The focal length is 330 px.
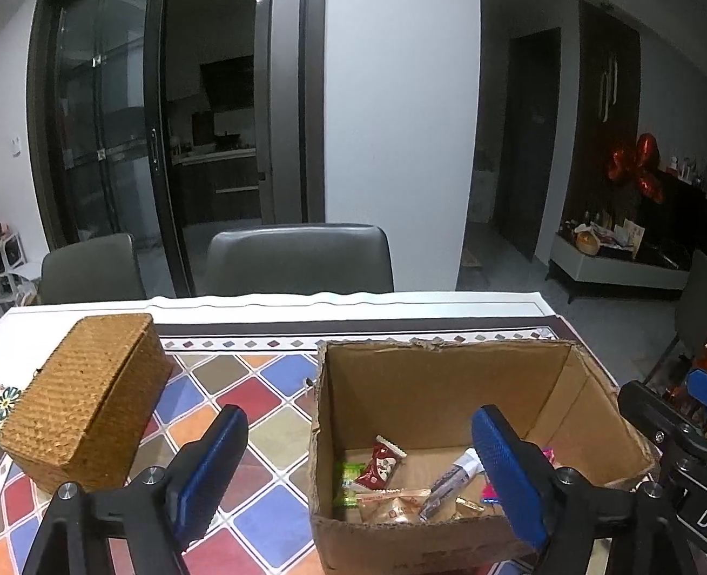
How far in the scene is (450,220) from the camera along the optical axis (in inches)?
51.95

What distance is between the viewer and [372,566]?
165 mm

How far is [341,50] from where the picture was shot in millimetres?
977

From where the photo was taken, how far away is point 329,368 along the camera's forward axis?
254mm

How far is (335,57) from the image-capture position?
99.0cm

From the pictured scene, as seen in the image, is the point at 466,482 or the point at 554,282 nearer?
the point at 466,482

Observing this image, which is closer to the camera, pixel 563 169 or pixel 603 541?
pixel 603 541

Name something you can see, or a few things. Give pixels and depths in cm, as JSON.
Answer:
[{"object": "cardboard box", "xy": [450, 385], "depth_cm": 26.7}, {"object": "closed wicker box", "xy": [88, 396], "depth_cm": 25.2}, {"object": "red packet", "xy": [378, 466], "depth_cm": 26.7}, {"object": "tan wrapped biscuit", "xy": [394, 504], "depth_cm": 23.5}, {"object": "green packet", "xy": [344, 483], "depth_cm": 26.4}, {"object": "long grey sachet", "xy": [450, 485], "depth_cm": 25.7}]

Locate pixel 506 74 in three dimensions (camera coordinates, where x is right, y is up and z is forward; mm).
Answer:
(1525, 2221, 2617)

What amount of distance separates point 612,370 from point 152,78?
2.671 meters

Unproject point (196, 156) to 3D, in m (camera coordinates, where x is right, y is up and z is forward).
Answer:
(-1.575, 1.352, 2.923)

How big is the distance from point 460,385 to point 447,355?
3.9 centimetres

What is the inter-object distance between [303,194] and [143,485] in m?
1.321

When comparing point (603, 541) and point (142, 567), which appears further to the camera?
point (603, 541)

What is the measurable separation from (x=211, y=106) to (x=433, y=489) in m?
3.725

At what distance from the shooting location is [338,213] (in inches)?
50.63

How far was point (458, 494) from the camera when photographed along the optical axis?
0.857 feet

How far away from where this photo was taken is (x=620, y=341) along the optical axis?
1596 millimetres
